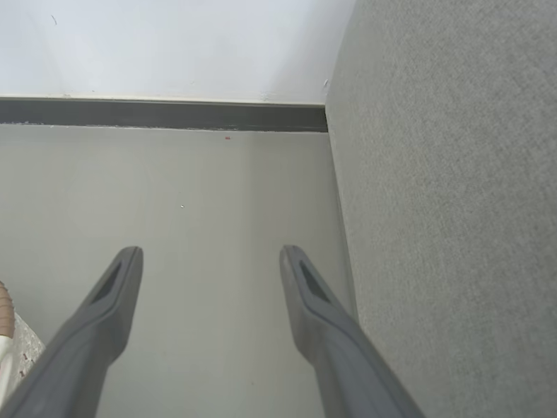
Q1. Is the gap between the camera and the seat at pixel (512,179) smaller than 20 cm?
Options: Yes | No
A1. Yes

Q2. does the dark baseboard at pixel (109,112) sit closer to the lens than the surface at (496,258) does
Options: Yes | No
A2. No

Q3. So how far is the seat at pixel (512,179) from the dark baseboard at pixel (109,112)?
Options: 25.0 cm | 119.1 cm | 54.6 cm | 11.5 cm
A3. 54.6 cm

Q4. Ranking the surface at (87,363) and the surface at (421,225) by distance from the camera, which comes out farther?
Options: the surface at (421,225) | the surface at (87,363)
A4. the surface at (421,225)

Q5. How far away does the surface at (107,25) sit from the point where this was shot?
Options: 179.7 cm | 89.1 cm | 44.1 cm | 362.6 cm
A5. 44.1 cm

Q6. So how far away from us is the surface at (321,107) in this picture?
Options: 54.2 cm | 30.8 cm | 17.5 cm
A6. 54.2 cm

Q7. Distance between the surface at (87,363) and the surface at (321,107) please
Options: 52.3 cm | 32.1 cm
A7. 52.3 cm

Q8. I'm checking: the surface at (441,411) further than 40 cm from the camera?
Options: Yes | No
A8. No

